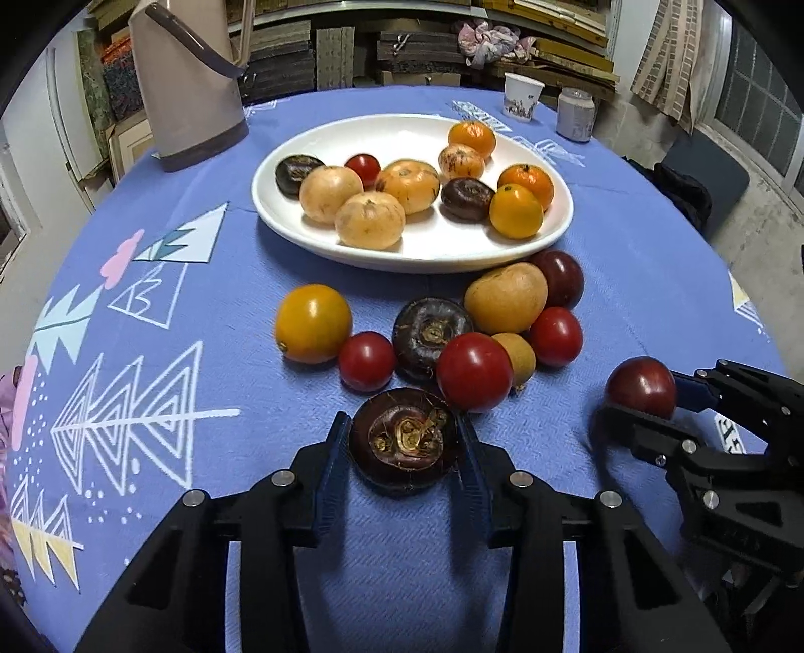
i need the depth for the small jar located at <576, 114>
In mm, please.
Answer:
344
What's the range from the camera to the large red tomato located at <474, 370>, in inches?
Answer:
4.3
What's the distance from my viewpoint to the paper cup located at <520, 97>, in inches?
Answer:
14.8
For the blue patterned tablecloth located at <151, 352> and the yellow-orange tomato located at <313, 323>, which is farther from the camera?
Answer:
blue patterned tablecloth
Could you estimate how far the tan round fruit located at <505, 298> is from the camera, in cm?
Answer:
14.0
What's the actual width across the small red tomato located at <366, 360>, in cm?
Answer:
2.6
